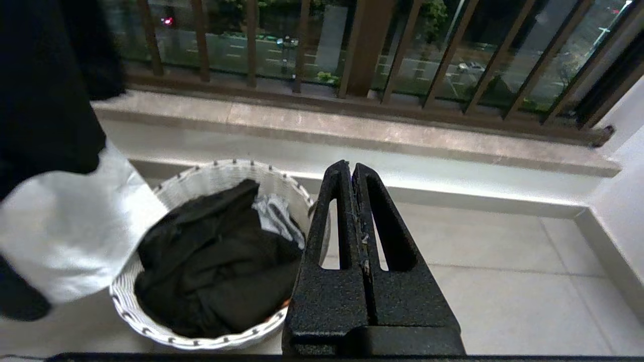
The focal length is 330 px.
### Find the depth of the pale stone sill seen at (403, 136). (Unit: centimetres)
About 95.3 cm from the camera.

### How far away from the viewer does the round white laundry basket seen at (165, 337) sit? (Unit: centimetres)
Roughly 46.8 cm from the viewpoint.

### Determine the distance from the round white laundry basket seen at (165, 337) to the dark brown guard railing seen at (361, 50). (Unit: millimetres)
Around 784 mm.

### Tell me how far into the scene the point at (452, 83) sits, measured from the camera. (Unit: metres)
0.954 m.

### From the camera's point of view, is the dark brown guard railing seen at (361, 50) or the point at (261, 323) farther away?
The dark brown guard railing seen at (361, 50) is deeper.

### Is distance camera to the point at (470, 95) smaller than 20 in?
no

